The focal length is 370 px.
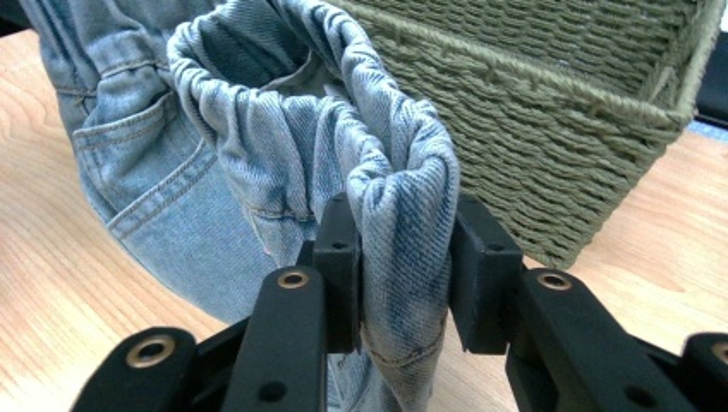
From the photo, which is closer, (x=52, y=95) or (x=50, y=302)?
(x=50, y=302)

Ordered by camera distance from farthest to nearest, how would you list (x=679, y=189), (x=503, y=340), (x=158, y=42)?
1. (x=679, y=189)
2. (x=158, y=42)
3. (x=503, y=340)

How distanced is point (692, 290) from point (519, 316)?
0.791ft

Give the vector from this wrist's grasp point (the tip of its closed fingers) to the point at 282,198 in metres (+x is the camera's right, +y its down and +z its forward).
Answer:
(-0.035, -0.009, 0.009)

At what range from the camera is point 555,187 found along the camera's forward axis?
0.200 m

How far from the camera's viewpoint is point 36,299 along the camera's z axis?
0.217 metres

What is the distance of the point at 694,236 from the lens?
26.0 centimetres

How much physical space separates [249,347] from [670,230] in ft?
1.030

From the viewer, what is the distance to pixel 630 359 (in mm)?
51

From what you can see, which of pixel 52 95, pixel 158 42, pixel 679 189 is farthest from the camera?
pixel 52 95

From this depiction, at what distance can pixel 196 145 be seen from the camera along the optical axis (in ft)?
0.545

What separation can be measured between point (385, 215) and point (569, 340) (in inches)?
1.48

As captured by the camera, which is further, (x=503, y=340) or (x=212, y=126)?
(x=212, y=126)

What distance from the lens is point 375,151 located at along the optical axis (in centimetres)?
9.0

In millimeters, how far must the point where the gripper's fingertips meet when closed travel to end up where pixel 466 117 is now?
120

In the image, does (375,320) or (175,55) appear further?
(175,55)

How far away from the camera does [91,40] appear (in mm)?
150

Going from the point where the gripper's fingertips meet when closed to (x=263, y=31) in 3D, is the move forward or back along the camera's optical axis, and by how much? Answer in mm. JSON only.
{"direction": "forward", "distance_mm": 29}

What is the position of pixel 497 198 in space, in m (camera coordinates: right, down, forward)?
(0.082, -0.005, 0.230)

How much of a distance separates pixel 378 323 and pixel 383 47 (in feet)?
0.567

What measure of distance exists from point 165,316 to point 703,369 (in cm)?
23.0

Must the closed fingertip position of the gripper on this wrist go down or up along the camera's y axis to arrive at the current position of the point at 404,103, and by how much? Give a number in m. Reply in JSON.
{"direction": "up", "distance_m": 0.033}

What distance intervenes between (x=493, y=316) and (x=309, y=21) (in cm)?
10.8

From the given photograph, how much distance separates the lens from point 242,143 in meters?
0.112

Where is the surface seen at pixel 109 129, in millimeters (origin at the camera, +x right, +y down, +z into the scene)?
(-107, -32, 157)

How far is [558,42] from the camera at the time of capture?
1.261ft

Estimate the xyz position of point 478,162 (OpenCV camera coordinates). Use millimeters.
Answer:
(68, -26, 222)
